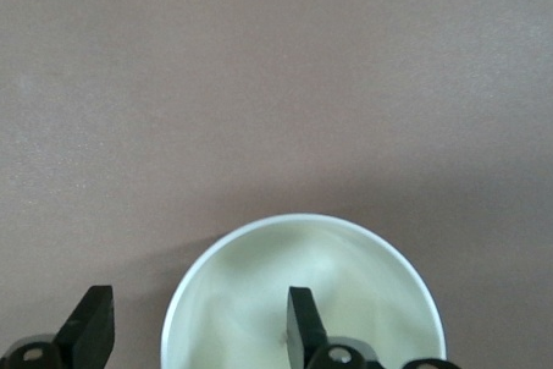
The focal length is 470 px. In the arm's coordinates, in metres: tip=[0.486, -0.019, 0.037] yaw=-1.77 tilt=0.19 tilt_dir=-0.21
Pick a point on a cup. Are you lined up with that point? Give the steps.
Cup: at (226, 364)
Where the gripper would land: (202, 310)
Error right in the image ≈ 0.008 m
Error up in the image ≈ -0.022 m
Image right, in the arm's axes = (cos(yaw), sin(yaw)) = (cos(-1.77), sin(-1.77)) = (-0.198, -0.980)
Image up, in the arm's axes = (-sin(yaw), cos(yaw)) = (0.980, -0.198)
Move = error right · image right + error up · image up = 0.008 · (-0.198, -0.980) + (-0.022) · (0.980, -0.198) = (-0.023, -0.003) m
Target = tip + move = (0.486, -0.019) + (-0.023, -0.003) = (0.463, -0.022) m
Length of the move = √((-0.023)² + (-0.003)²) = 0.023 m
Lined up (within 0.02 m)? 0.023 ≥ 0.02, so no
